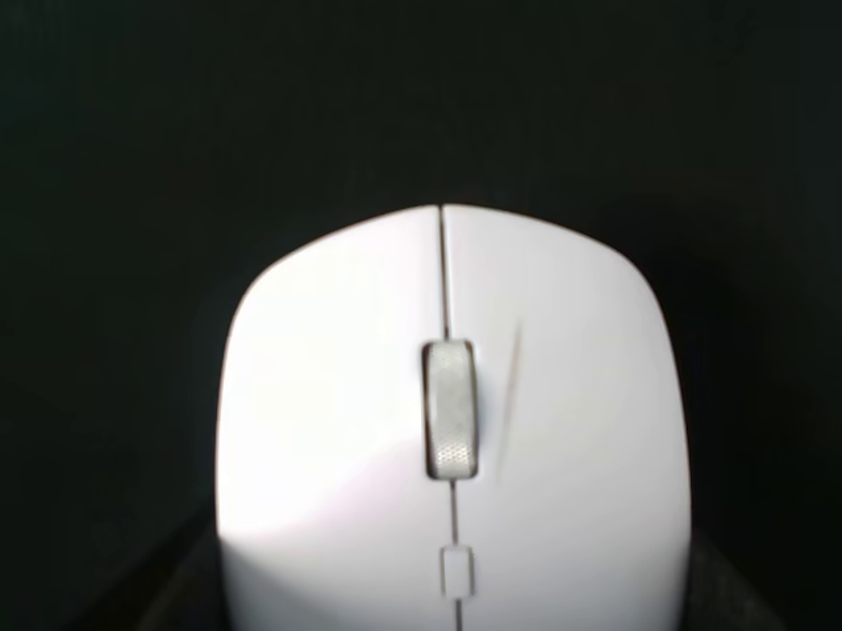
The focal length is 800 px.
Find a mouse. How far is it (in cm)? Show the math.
Location: (451, 439)
Edge pixels: (219, 417), (683, 417)
Apparent size = 683 - 219 = 464 px
Actual size ≈ 5.4 cm
Distance = focal length * actual size / apparent size = 800 * 5.4 / 464 = 9.3 cm
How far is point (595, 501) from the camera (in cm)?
8.7
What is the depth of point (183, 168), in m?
0.12
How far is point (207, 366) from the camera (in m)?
0.13
